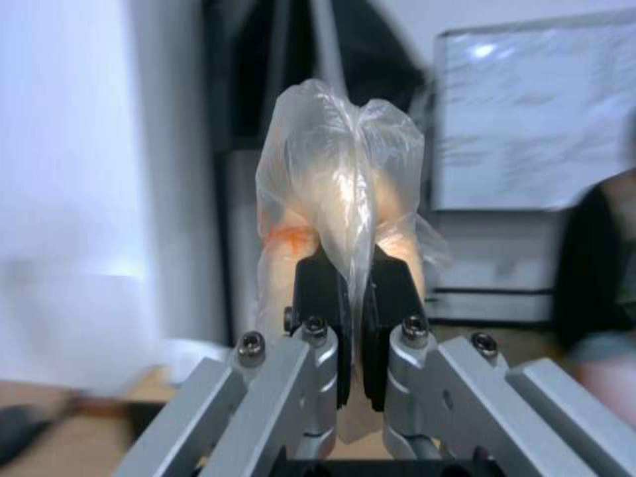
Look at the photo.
Q: The point at [317, 42] farther than the point at [219, 245] by?
A: ~17.5 cm
Q: Who's farther from the camera here, the point at [311, 23] or the point at [55, 318]?
A: the point at [311, 23]
Q: Camera-to-point at [464, 283] range?
A: ~247.5 cm
Q: Which object, the point at [80, 459] or the point at [179, 197], has more distance to the camera?
A: the point at [179, 197]
Q: distance between the point at [55, 318] and the point at [464, 283]?
A: ~246.4 cm
